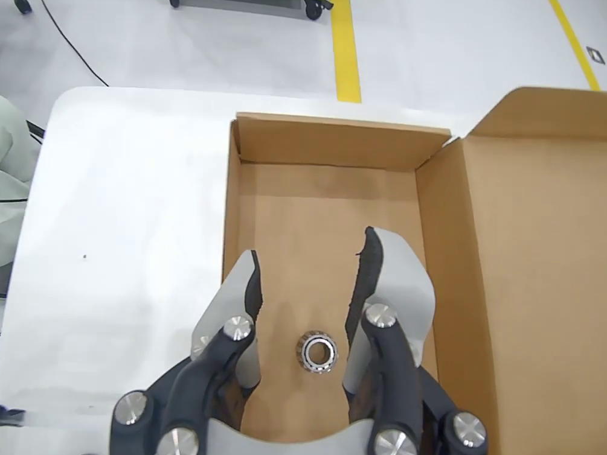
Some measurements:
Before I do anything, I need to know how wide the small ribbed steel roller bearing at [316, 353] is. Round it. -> Around 4 centimetres
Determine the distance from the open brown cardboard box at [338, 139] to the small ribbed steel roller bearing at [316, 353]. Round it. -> Around 20 centimetres
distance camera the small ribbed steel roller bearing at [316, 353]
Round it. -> Around 27 centimetres
